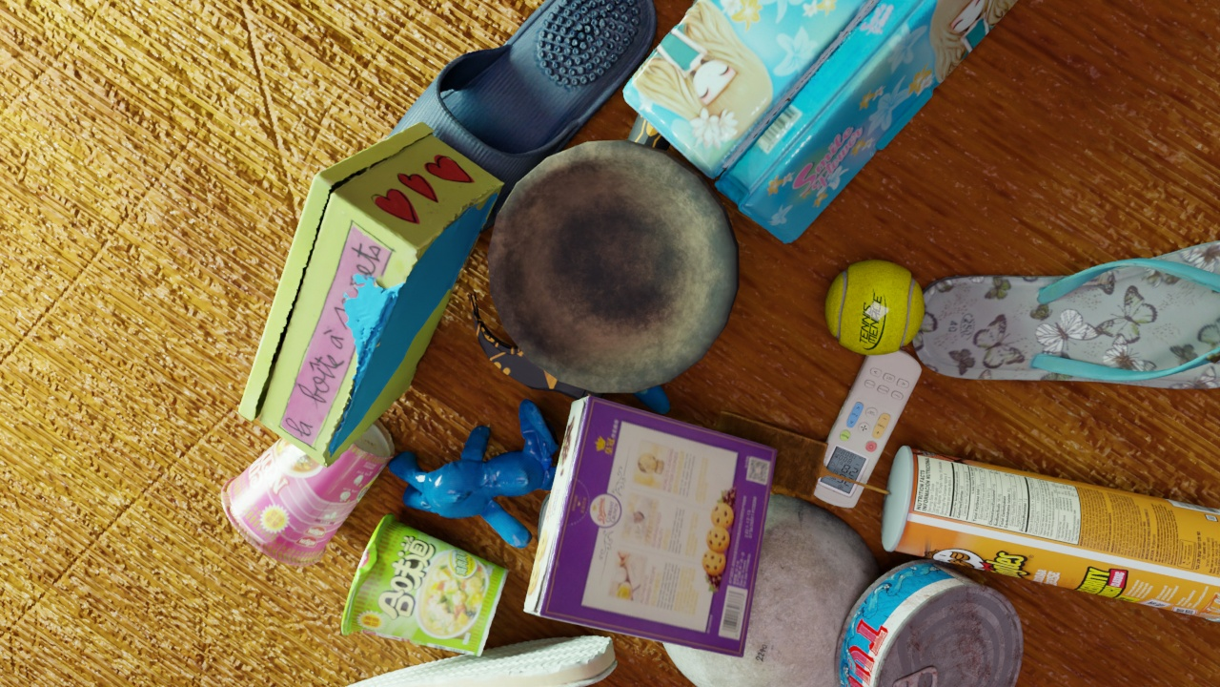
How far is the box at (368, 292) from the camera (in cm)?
60.2
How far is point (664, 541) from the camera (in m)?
0.57
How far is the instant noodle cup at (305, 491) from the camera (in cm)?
69.4
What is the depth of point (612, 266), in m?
0.55
